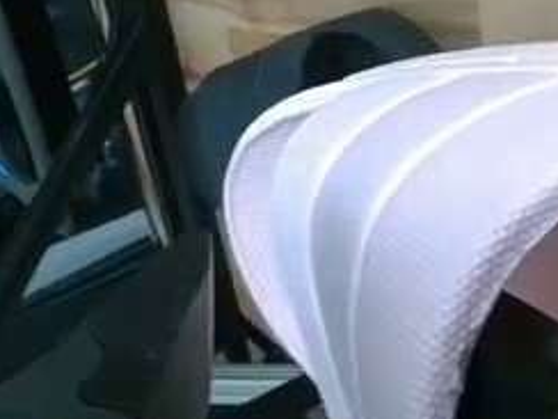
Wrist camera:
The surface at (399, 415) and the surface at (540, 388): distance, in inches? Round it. 1in
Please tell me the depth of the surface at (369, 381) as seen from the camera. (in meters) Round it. 0.09m
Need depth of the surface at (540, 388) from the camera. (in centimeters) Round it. 7cm
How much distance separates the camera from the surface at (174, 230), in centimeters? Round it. 60cm
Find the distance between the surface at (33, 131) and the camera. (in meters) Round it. 0.78m
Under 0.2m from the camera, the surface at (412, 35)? no
